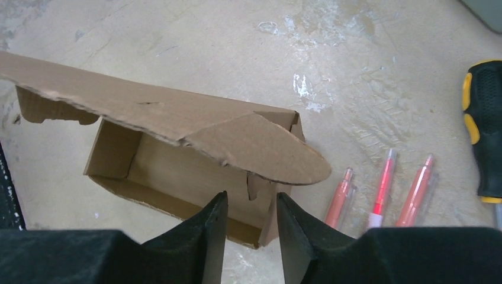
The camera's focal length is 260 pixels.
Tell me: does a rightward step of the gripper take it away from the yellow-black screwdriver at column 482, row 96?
no
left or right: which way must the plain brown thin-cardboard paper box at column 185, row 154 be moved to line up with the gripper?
right
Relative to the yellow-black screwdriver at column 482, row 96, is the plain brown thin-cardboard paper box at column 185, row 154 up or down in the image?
down
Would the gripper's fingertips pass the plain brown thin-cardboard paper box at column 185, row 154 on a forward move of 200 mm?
yes
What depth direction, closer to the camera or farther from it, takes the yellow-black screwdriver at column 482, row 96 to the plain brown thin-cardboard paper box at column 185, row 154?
farther
